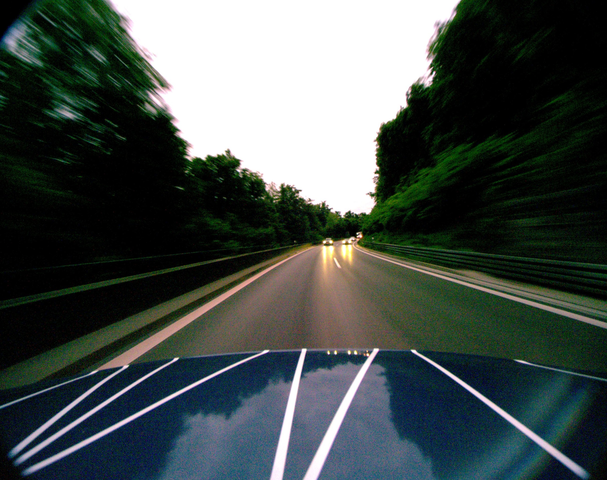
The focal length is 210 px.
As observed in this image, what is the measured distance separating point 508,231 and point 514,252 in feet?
2.35

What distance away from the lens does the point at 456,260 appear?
963cm

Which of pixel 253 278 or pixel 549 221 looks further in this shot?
pixel 253 278

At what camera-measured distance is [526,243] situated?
21.0 ft

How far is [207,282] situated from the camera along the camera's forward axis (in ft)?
23.1

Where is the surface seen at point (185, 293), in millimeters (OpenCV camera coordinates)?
(-3267, 1387, 5824)

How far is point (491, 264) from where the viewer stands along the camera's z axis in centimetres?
752

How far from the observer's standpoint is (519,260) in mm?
6603

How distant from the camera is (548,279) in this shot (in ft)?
18.3

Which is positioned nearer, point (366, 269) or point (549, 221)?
point (549, 221)

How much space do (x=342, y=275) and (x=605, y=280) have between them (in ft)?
23.5

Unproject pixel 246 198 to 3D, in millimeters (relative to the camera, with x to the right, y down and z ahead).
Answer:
(-10533, -7946, 38328)

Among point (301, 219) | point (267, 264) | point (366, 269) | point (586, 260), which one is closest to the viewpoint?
point (586, 260)

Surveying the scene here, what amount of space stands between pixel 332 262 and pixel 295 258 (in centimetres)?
462

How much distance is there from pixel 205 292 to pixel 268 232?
25922 mm

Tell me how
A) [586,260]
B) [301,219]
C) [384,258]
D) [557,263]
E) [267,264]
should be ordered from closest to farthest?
[586,260] → [557,263] → [267,264] → [384,258] → [301,219]

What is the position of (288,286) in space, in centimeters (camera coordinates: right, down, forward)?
(-57, 159, 764)

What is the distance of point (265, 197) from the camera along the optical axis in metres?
57.2

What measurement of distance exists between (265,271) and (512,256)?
32.7 ft

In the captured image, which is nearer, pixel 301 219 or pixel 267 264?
pixel 267 264

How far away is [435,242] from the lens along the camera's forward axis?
47.6ft

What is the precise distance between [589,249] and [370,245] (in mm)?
25177

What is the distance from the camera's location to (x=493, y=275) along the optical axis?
24.5 feet
